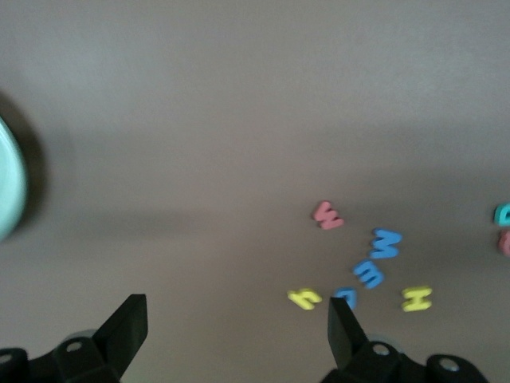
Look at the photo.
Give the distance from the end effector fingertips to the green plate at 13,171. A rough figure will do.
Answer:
Roughly 31 centimeters.
